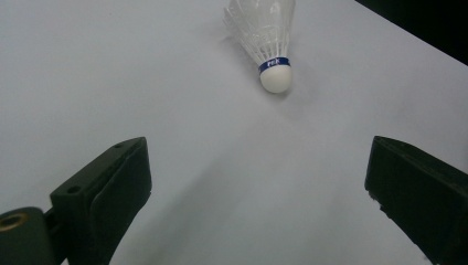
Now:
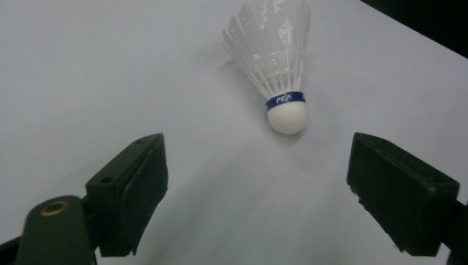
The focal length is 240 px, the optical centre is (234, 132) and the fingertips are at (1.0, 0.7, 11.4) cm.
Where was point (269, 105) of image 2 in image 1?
[262, 68]
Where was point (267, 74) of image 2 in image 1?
[260, 43]
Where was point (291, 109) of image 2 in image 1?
[279, 71]
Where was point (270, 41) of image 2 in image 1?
[263, 17]
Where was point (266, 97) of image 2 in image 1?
[259, 63]
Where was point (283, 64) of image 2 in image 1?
[273, 35]
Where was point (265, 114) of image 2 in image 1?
[258, 77]
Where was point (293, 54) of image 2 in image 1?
[280, 28]
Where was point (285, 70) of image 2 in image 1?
[274, 40]
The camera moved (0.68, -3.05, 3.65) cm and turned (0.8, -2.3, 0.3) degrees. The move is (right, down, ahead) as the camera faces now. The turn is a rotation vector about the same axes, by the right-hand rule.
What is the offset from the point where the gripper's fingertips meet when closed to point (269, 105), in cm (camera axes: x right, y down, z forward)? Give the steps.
In image 1: (262, 68)
Lens distortion: small
With the camera's turn undone = (262, 68) rotated by (-0.8, 2.3, -0.3) degrees = (271, 71)
Parallax in y = 71 − 105 = -34 px
Pixels from centre = 71 − 132 = -61 px
Depth = (focal length × move down − pixels from centre × move ahead) ÷ parallax = (240 × (-3.05) − (-61) × 3.65) ÷ (-34) = (-732 − (-222.65)) ÷ (-34) = -509.35 ÷ (-34) = 15.0 cm
Right of the camera = (x − centre x) × depth ÷ focal length = (269 − 234) × 15.0 ÷ 240 = 2.2 cm
Down from the camera = (y − centre y) × depth ÷ focal length = (105 − 132) × 15.0 ÷ 240 = -1.7 cm
From the fingertips = (right, down, depth) − fingertips = (2.2, -1.7, 15.0) − (1.0, 0.7, 11.4) = (1.2, -2.4, 3.6) cm
Between the fingers? no
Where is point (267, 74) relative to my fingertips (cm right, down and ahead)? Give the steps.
In image 1: (260, 43)
Lens distortion: small
With the camera's turn undone = (260, 43) rotated by (-0.8, 2.3, -0.3) degrees = (269, 46)
Parallax in y = 46 − 74 = -28 px
Pixels from centre = 46 − 132 = -86 px
Depth = (focal length × move down − pixels from centre × move ahead) ÷ parallax = (240 × (-3.05) − (-86) × 3.65) ÷ (-28) = (-732 − (-313.9)) ÷ (-28) = -418.1 ÷ (-28) = 14.9 cm
Right of the camera = (x − centre x) × depth ÷ focal length = (267 − 234) × 14.9 ÷ 240 = 2.0 cm
Down from the camera = (y − centre y) × depth ÷ focal length = (74 − 132) × 14.9 ÷ 240 = -3.6 cm
From the fingertips = (right, down, depth) − fingertips = (2.0, -3.6, 14.9) − (1.0, 0.7, 11.4) = (1.0, -4.3, 3.5) cm
Between the fingers? no
